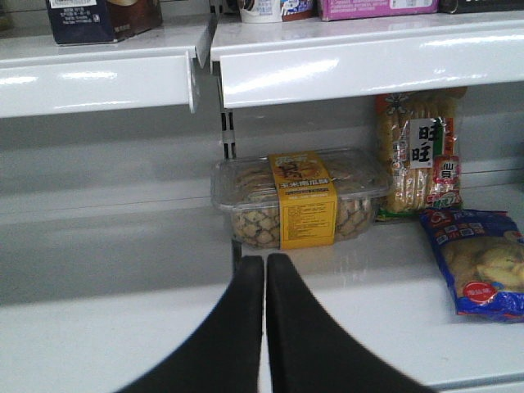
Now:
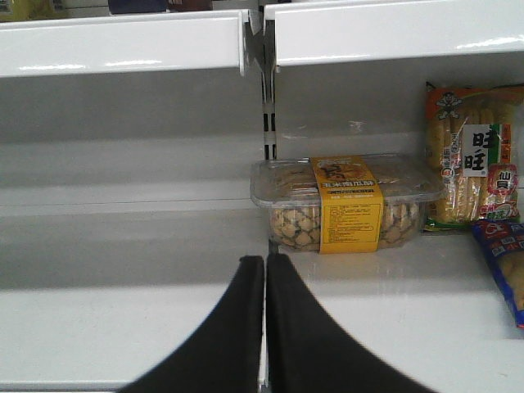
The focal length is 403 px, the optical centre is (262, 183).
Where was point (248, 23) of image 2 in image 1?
[195, 58]
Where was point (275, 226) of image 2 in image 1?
[237, 227]
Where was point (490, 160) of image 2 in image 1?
[435, 152]
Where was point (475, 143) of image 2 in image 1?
[421, 136]
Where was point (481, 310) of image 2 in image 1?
[428, 297]
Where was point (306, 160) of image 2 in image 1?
[265, 157]
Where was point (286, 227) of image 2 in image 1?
[247, 227]
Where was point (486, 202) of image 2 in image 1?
[432, 191]
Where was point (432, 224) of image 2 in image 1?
[384, 215]
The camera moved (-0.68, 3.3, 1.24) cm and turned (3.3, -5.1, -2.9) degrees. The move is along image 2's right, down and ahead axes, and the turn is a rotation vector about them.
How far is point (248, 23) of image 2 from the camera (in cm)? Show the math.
Match in image 1: (195, 58)
Lens distortion: small
Corrected for the turn = (195, 58) rotated by (-3.3, 5.1, 2.9) degrees = (238, 82)
Parallax in y = 82 − 23 = 59 px
Pixels from centre = 82 − 183 = -101 px
Depth = (focal length × move down − pixels from centre × move ahead) / parallax = (403 × 3.3 − (-101) × 1.24) / 59 = (1329.9 − (-125.24)) / 59 = 1455.14 / 59 = 24.7 cm
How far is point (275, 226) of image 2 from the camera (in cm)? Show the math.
Match in image 1: (237, 227)
Lens distortion: small
Corrected for the turn = (237, 227) rotated by (-3.3, 5.1, 2.9) degrees = (270, 250)
Parallax in y = 250 − 226 = 24 px
Pixels from centre = 250 − 183 = 67 px
Depth = (focal length × move down − pixels from centre × move ahead) / parallax = (403 × 3.3 − 67 × 1.24) / 24 = (1329.9 − 83.08) / 24 = 1246.82 / 24 = 52.0 cm
